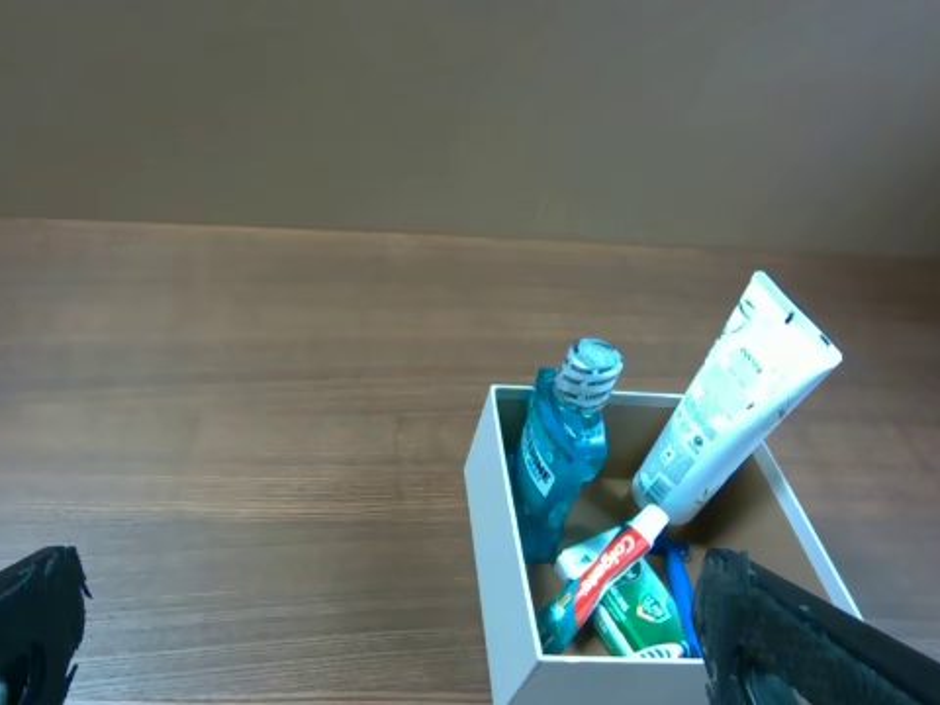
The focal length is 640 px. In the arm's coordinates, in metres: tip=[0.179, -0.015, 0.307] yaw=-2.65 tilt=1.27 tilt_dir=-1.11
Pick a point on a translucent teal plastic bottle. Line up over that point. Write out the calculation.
Translucent teal plastic bottle: at (568, 461)
Where the gripper would land: below the picture
Error right in the picture ≈ 0.127 m
Error up in the picture ≈ 0.185 m
Picture right, in the arm's axes = (cos(yaw), sin(yaw)) = (cos(-2.65), sin(-2.65)) = (-0.882, -0.472)
Picture up, in the arm's axes = (-sin(yaw), cos(yaw)) = (0.472, -0.882)
Move = error right * picture right + error up * picture up = 0.127 * (-0.882, -0.472) + 0.185 * (0.472, -0.882) = (-0.025, -0.223) m
Target = tip + move = (0.179, -0.015) + (-0.025, -0.223) = (0.154, -0.238) m
Length of the move = sqrt((-0.025)^2 + (-0.223)^2) = 0.224 m
Lined up before moving (within 0.02 m)? 0.224 >= 0.02, so no
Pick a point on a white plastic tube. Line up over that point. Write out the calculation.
White plastic tube: at (727, 400)
Where the gripper would land: below the picture
Error right in the picture ≈ 0.227 m
Error up in the picture ≈ 0.218 m
Picture right, in the arm's axes = (cos(yaw), sin(yaw)) = (cos(-2.65), sin(-2.65)) = (-0.882, -0.472)
Picture up, in the arm's axes = (-sin(yaw), cos(yaw)) = (0.472, -0.882)
Move = error right * picture right + error up * picture up = 0.227 * (-0.882, -0.472) + 0.218 * (0.472, -0.882) = (-0.097, -0.299) m
Target = tip + move = (0.179, -0.015) + (-0.097, -0.299) = (0.082, -0.314) m
Length of the move = sqrt((-0.097)^2 + (-0.299)^2) = 0.314 m
Lined up before moving (within 0.02 m)? 0.314 >= 0.02, so no
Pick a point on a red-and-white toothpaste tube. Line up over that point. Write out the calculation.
Red-and-white toothpaste tube: at (610, 559)
Where the gripper would land: below the picture
Error right in the picture ≈ 0.172 m
Error up in the picture ≈ 0.162 m
Picture right, in the arm's axes = (cos(yaw), sin(yaw)) = (cos(-2.65), sin(-2.65)) = (-0.882, -0.472)
Picture up, in the arm's axes = (-sin(yaw), cos(yaw)) = (0.472, -0.882)
Move = error right * picture right + error up * picture up = 0.172 * (-0.882, -0.472) + 0.162 * (0.472, -0.882) = (-0.075, -0.224) m
Target = tip + move = (0.179, -0.015) + (-0.075, -0.224) = (0.104, -0.239) m
Length of the move = sqrt((-0.075)^2 + (-0.224)^2) = 0.236 m
Lined up before moving (within 0.02 m)? 0.236 >= 0.02, so no
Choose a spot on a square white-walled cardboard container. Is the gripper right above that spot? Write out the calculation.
Square white-walled cardboard container: at (500, 529)
Where the gripper would land: below the picture
Error right in the picture ≈ 0.092 m
Error up in the picture ≈ 0.161 m
Picture right, in the arm's axes = (cos(yaw), sin(yaw)) = (cos(-2.65), sin(-2.65)) = (-0.882, -0.472)
Picture up, in the arm's axes = (-sin(yaw), cos(yaw)) = (0.472, -0.882)
Move = error right * picture right + error up * picture up = 0.092 * (-0.882, -0.472) + 0.161 * (0.472, -0.882) = (-0.005, -0.185) m
Target = tip + move = (0.179, -0.015) + (-0.005, -0.185) = (0.174, -0.200) m
Length of the move = sqrt((-0.005)^2 + (-0.185)^2) = 0.185 m
Lined up (within 0.02 m)? 0.185 >= 0.02, so no
